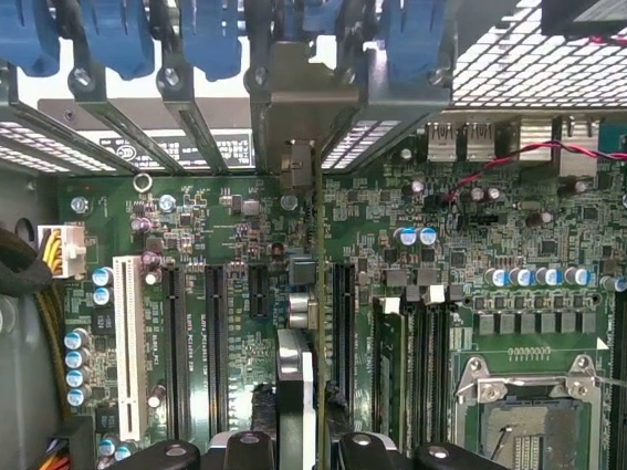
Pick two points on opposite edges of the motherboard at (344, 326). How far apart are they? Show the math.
Actual size ≈ 27.5 cm
Edge pixels: (65, 318), (616, 335)
Size in pixels = √((616 - 65)² + (335 - 318)²) = 551 px
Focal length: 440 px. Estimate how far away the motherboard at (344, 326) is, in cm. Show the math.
Depth = focal length · actual size / size in pixels = 440 · 27.5 / 551 = 22.0 cm
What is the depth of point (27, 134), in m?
0.126
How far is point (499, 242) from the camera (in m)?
0.214
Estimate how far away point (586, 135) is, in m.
0.183
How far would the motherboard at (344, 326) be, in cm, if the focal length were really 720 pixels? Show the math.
Depth = focal length · actual size / size in pixels = 720 · 27.5 / 551 = 35.9 cm
